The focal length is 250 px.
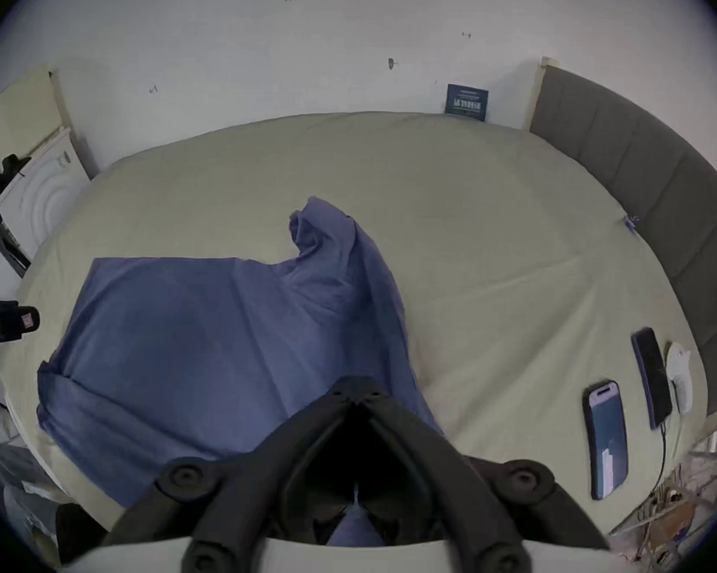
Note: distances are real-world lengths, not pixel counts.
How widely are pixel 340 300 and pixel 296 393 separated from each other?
0.308 ft

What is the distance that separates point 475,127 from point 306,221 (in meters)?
0.736

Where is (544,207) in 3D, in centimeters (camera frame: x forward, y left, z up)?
(36.5, -35.7, 14.5)

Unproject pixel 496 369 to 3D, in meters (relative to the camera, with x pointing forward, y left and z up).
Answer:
(0.222, -0.143, -0.089)

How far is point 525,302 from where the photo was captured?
26.2 cm

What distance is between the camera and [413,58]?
1.947 feet

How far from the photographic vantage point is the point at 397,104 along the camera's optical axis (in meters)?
0.743

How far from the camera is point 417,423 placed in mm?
72

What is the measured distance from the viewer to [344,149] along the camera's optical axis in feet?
1.625

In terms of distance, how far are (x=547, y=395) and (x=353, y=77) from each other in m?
0.998

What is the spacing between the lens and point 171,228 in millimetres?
358

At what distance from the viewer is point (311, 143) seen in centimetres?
52.6

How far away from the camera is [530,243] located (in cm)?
31.7

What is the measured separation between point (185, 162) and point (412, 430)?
81.2 centimetres

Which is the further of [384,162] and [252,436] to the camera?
[384,162]

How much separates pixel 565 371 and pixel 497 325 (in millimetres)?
108

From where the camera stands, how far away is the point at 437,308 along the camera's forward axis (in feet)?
0.872

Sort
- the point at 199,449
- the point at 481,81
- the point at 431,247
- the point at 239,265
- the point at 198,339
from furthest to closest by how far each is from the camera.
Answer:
the point at 481,81 → the point at 431,247 → the point at 239,265 → the point at 198,339 → the point at 199,449

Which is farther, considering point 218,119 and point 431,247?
point 218,119

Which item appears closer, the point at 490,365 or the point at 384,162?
the point at 490,365

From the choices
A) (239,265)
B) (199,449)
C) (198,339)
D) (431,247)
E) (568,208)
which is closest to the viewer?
(199,449)

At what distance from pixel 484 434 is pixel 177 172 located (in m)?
0.819

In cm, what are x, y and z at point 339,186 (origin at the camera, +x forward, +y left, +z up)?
(40.3, 3.4, 17.5)
